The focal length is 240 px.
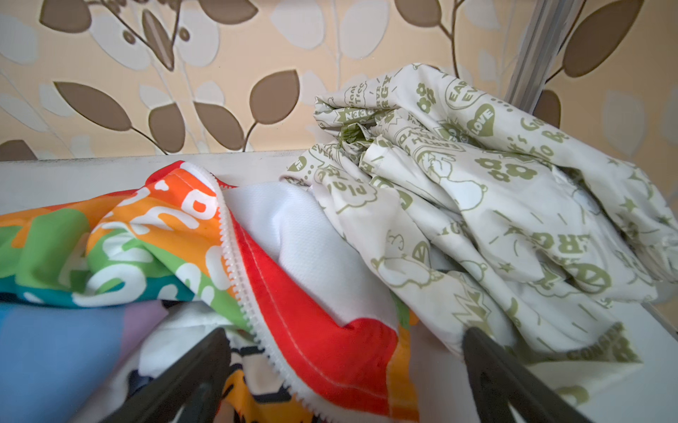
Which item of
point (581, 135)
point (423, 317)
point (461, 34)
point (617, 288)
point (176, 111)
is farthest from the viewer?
point (176, 111)

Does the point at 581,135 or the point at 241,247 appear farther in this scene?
the point at 581,135

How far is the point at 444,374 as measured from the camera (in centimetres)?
17.3

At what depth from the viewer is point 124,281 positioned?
4.31 inches

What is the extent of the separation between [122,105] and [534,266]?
645 mm

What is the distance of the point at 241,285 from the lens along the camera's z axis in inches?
4.78

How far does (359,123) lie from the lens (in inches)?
12.71

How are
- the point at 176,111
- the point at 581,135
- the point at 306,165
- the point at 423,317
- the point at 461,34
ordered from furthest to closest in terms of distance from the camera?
the point at 176,111 → the point at 461,34 → the point at 581,135 → the point at 306,165 → the point at 423,317

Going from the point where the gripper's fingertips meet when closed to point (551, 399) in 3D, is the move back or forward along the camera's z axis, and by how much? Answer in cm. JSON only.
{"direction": "back", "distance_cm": 3.7}

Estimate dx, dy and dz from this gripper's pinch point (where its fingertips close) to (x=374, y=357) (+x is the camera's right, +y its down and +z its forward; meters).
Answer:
(0.016, 0.022, 0.027)

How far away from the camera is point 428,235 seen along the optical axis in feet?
0.562

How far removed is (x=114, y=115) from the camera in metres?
0.453

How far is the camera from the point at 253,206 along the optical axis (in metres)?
0.173

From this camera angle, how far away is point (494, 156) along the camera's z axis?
0.592ft

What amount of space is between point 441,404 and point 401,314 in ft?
0.223

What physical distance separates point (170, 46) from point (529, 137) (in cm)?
51.4

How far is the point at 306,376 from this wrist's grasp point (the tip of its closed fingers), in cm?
2.6

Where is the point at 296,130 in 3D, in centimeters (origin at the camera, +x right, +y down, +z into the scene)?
(-9.6, -13.9, 46.9)

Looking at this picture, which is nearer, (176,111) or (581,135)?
(581,135)

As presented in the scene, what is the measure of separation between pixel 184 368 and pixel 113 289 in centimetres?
6.4

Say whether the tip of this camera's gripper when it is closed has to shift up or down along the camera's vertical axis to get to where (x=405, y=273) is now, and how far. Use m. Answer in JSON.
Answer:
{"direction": "up", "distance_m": 0.023}

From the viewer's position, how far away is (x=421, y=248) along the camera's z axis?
0.166 metres

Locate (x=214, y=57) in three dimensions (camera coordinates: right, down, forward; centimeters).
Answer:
(-22.0, -23.3, 40.0)

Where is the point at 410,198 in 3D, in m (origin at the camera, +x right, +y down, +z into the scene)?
(0.048, -0.005, 0.175)

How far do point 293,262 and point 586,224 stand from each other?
167 millimetres

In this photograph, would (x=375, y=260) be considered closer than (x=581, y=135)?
Yes

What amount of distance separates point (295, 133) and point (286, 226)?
34.9 cm
